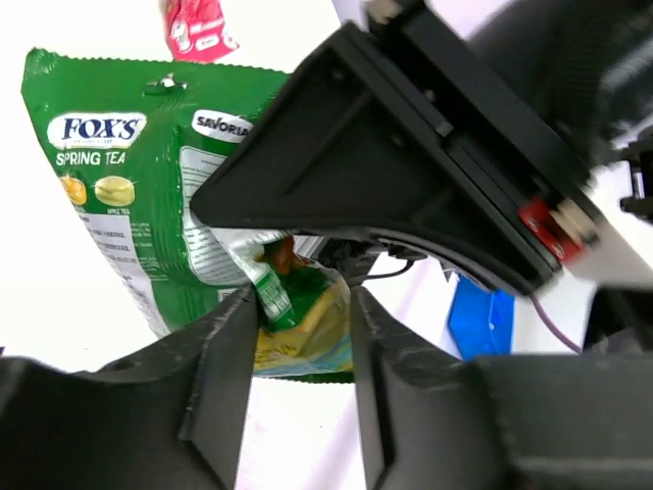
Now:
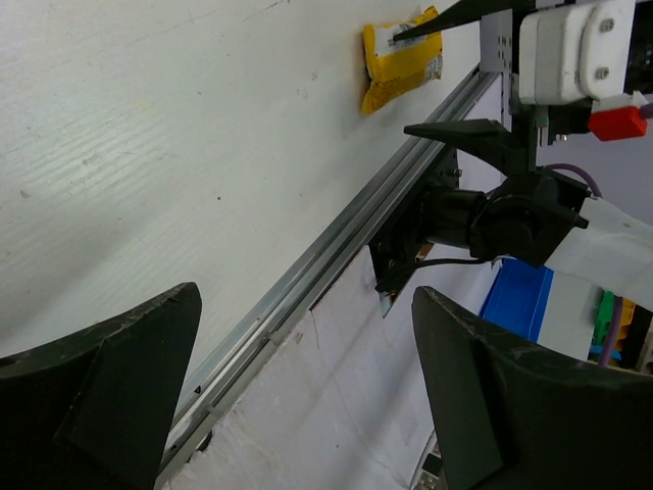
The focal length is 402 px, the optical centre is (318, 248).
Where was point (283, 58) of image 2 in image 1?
hidden
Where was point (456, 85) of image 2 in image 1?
hidden
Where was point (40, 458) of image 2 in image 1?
on the gripper
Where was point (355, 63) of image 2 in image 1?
hidden
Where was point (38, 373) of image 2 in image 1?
on the gripper
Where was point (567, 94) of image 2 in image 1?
moved
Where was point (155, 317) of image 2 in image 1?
on the gripper
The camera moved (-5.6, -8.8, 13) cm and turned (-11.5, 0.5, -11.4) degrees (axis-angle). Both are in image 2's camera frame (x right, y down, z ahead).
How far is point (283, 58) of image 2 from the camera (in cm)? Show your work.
Match in image 1: hidden, so can't triangulate
Depth ~ 24.7 cm
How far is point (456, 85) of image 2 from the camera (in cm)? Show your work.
Match in image 1: hidden, so can't triangulate
Depth ~ 47.2 cm
